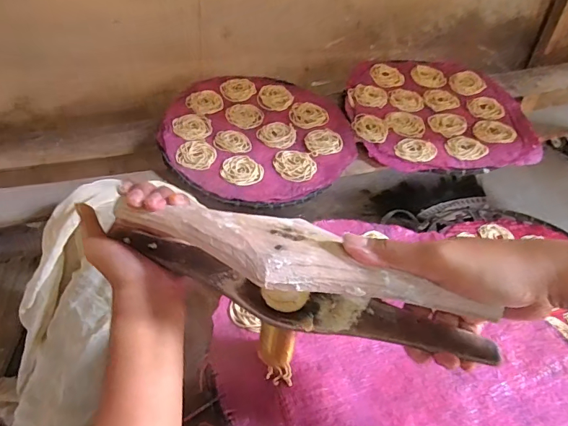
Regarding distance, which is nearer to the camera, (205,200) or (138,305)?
(138,305)

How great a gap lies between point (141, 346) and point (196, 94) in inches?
24.37

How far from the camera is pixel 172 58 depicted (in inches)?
40.08

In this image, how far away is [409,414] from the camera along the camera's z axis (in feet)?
1.246

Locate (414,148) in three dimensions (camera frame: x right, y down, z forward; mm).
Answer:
(240, -120, 799)

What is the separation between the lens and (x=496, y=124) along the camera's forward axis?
86.6cm

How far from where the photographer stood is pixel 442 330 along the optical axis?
33.1 centimetres

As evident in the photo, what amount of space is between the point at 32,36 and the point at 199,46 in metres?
0.377

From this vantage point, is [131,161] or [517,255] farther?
[131,161]

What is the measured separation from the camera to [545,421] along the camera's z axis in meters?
0.380

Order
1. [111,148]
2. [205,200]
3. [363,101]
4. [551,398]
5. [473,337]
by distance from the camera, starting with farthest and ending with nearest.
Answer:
[363,101], [111,148], [205,200], [551,398], [473,337]

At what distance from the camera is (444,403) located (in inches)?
15.31

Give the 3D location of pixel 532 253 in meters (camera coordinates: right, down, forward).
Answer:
(0.146, 0.024, 0.259)

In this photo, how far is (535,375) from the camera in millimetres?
414

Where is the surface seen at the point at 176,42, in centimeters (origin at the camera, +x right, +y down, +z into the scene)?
(-26.1, -41.2, 100.1)

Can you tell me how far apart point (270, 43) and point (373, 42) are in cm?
26.8

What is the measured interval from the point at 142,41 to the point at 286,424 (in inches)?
36.39

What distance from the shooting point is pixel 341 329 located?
323 mm

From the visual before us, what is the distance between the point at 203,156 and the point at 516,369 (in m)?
0.546

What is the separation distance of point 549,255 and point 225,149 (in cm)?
58.1

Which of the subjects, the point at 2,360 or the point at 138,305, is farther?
the point at 2,360

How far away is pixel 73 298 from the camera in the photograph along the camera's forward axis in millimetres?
558

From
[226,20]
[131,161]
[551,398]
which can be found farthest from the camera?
[131,161]
